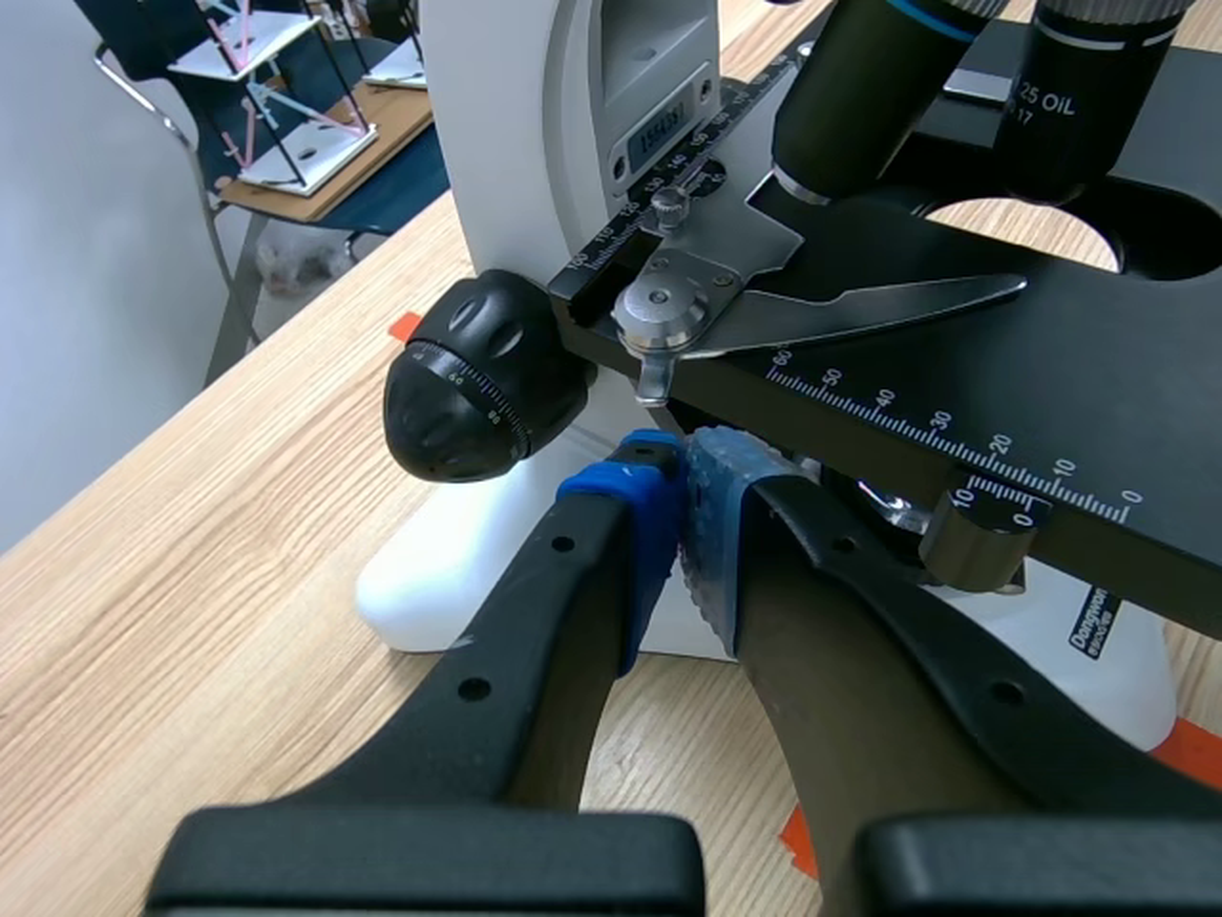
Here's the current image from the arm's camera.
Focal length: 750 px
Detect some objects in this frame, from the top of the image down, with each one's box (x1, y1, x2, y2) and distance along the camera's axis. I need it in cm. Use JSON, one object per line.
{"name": "metal chair", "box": [76, 0, 449, 384], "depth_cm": 94.0}
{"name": "white microscope", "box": [357, 0, 1176, 749], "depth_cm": 17.3}
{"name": "wooden board", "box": [220, 84, 432, 224], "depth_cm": 113.0}

